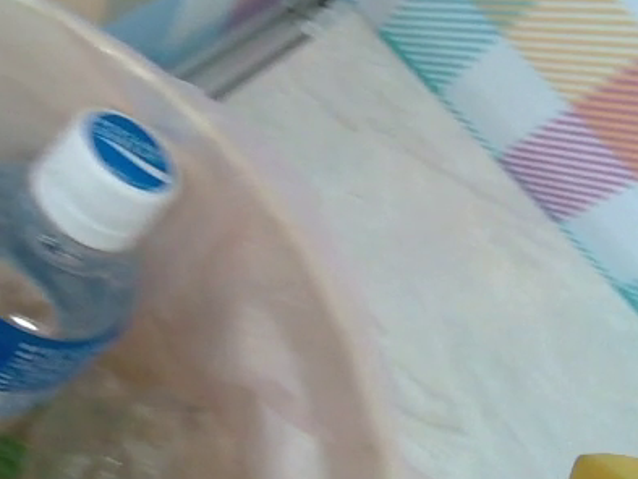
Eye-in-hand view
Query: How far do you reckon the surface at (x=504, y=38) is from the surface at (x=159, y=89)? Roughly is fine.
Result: 20 inches
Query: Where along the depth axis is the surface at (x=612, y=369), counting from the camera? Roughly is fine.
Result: 24 inches
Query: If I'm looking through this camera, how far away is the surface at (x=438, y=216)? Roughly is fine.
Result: 23 inches
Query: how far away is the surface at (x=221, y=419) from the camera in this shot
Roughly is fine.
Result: 8 inches
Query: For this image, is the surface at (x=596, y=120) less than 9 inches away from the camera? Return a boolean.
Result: False
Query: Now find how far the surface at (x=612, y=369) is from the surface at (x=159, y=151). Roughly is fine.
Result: 22 inches
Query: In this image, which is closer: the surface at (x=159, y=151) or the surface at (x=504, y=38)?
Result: The surface at (x=159, y=151)
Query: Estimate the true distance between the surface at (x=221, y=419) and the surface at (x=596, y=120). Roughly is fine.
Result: 19 inches
